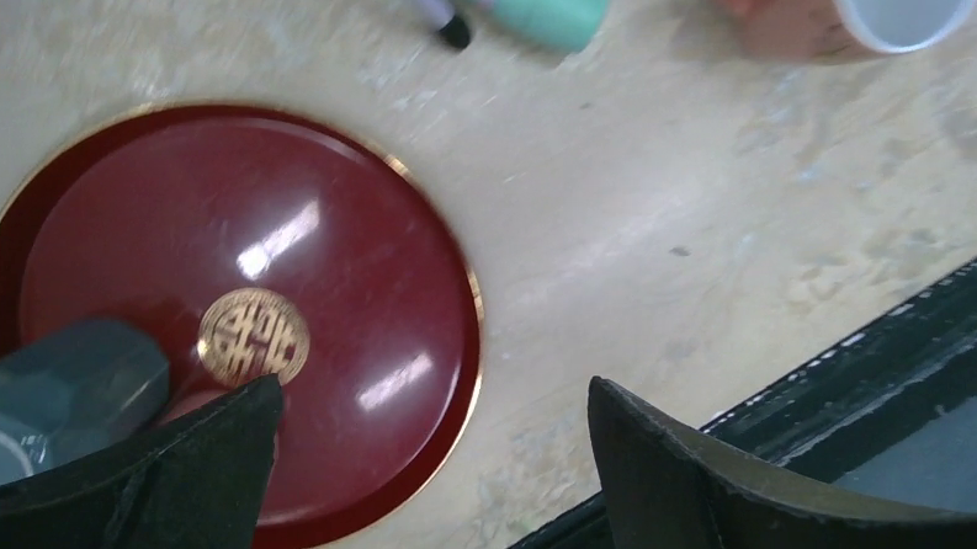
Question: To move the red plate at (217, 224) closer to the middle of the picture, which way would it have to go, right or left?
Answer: Right.

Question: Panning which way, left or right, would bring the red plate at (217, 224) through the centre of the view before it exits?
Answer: Left.

